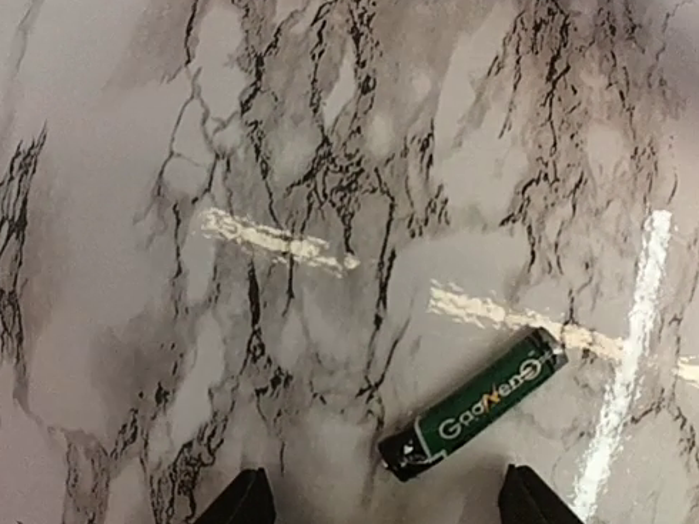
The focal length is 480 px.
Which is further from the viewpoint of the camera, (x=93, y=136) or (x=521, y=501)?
(x=93, y=136)

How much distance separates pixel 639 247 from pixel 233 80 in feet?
0.342

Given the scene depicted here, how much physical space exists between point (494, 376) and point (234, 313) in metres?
0.057

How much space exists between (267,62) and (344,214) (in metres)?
0.042

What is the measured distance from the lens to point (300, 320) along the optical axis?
10.2 cm

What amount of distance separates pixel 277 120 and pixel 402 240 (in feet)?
0.130

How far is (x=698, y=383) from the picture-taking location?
93 millimetres

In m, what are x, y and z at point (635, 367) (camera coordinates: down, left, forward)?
(0.025, -0.065, 0.095)

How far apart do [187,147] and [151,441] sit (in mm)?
70

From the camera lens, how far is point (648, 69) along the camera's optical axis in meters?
0.100

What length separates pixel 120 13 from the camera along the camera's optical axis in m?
0.114

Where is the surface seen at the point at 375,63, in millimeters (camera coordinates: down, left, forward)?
(-46, -6, 106)

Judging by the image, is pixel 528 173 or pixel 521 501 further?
pixel 528 173

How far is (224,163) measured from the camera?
107 millimetres

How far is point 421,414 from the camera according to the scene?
96 mm

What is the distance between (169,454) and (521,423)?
0.264ft

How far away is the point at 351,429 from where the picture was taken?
0.100 metres

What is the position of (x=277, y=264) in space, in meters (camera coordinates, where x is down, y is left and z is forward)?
(0.001, 0.016, 0.104)

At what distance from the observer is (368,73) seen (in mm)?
106

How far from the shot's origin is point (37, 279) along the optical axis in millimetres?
109
